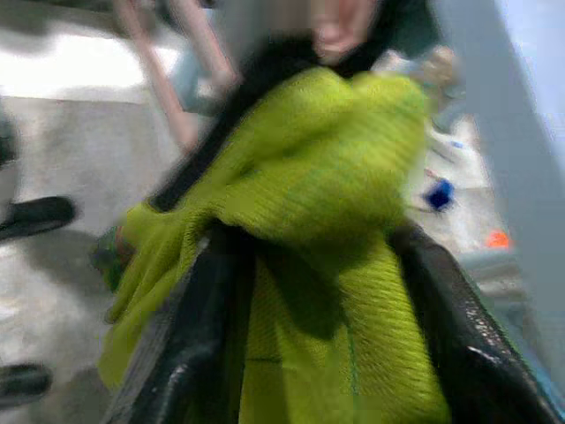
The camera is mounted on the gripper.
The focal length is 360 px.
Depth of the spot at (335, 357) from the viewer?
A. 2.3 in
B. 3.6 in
B. 3.6 in

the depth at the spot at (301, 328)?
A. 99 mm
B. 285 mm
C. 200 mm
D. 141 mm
A. 99 mm

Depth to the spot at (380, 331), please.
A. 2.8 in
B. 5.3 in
A. 2.8 in

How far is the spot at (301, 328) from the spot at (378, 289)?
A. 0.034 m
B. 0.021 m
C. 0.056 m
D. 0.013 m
A. 0.034 m

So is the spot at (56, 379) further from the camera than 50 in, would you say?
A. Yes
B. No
B. No

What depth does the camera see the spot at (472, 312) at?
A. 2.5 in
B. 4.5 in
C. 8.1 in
A. 2.5 in

